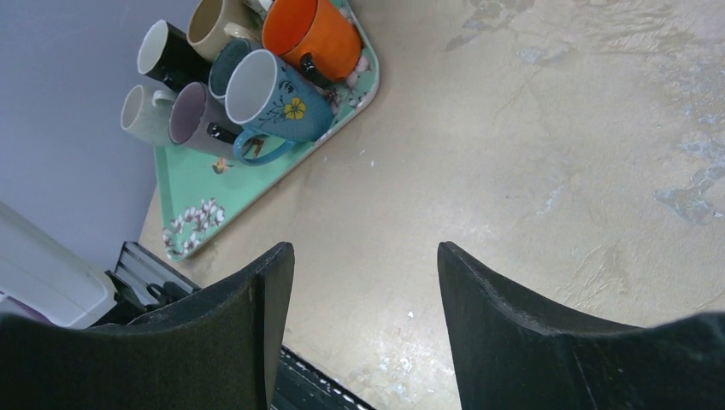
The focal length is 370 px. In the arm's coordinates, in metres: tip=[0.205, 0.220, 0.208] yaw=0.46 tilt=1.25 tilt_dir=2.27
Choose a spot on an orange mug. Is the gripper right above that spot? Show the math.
Orange mug: at (310, 36)
Going straight down, the gripper lands at: (507, 283)
Gap right in the image: about -0.146 m
Gap up in the image: about 0.251 m
Image right, in the arm's axes = (cos(yaw), sin(yaw)) = (cos(0.46), sin(0.46)) = (0.896, 0.444)
Image up, in the arm's axes = (-sin(yaw), cos(yaw)) = (-0.444, 0.896)
Move = gap right * image right + gap up * image up = -0.146 * (0.896, 0.444) + 0.251 * (-0.444, 0.896) = (-0.242, 0.160) m
New position = tip + move = (0.205, 0.220) + (-0.242, 0.160) = (-0.037, 0.380) m
Distance to move = sqrt((-0.242)^2 + 0.160^2) = 0.290 m
Lined up (within 0.02 m)? 0.290 >= 0.02, so no
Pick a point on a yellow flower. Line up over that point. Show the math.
Yellow flower: at (293, 108)
Going straight down, the gripper lands at: (507, 283)
Gap right in the image: about -0.176 m
Gap up in the image: about 0.182 m
Image right, in the arm's axes = (cos(yaw), sin(yaw)) = (cos(0.46), sin(0.46)) = (0.896, 0.444)
Image up, in the arm's axes = (-sin(yaw), cos(yaw)) = (-0.444, 0.896)
Move = gap right * image right + gap up * image up = -0.176 * (0.896, 0.444) + 0.182 * (-0.444, 0.896) = (-0.239, 0.085) m
New position = tip + move = (0.205, 0.220) + (-0.239, 0.085) = (-0.034, 0.305) m
Distance to move = sqrt((-0.239)^2 + 0.085^2) = 0.254 m
Lined up already (within 0.02 m)? 0.254 >= 0.02, so no
